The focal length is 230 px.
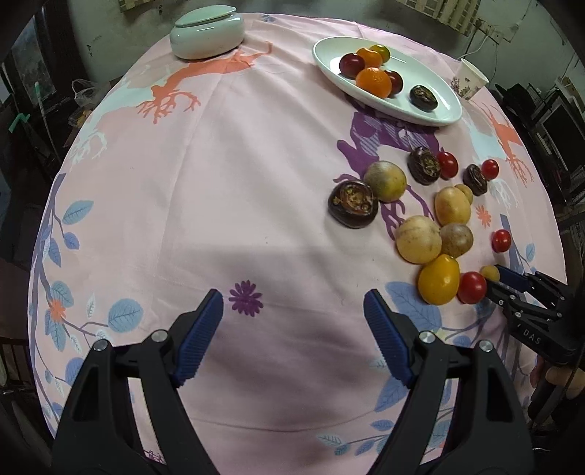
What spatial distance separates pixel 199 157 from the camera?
0.200m

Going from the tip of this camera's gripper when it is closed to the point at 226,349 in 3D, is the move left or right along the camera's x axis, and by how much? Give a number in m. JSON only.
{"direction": "left", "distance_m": 0.049}

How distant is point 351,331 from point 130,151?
0.288 meters

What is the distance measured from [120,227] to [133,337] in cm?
10.1

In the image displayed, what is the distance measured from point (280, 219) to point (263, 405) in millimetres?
152

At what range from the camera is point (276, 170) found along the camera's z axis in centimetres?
20.2

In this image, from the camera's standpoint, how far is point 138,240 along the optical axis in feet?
0.542

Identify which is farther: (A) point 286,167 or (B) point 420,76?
(B) point 420,76

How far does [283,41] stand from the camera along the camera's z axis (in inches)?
11.82

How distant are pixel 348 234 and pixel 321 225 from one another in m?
0.024

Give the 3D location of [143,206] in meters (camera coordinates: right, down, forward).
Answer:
(-0.139, -0.025, 0.176)

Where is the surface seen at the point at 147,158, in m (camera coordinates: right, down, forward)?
(-0.154, -0.079, 0.194)

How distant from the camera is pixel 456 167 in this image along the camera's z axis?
206mm

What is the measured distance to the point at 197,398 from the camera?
12.8cm

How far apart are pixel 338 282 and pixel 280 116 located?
184mm

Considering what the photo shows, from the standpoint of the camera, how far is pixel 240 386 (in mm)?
136

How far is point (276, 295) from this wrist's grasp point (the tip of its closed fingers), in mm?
38

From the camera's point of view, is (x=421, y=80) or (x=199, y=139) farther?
(x=421, y=80)

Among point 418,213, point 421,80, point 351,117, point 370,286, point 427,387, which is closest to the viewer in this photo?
point 427,387

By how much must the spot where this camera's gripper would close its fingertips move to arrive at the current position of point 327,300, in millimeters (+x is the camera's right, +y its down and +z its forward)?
(27, 18, 36)

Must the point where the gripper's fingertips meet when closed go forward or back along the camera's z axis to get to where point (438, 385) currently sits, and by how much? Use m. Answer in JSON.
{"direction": "back", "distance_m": 0.085}

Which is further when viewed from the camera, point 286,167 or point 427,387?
point 286,167

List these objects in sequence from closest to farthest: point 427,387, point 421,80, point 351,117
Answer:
point 427,387, point 351,117, point 421,80

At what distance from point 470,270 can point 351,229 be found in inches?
5.81

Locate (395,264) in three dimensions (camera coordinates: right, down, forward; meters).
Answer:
(0.090, 0.028, 0.181)

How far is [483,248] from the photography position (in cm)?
19.5

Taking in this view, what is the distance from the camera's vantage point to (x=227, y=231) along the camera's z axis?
0.585ft
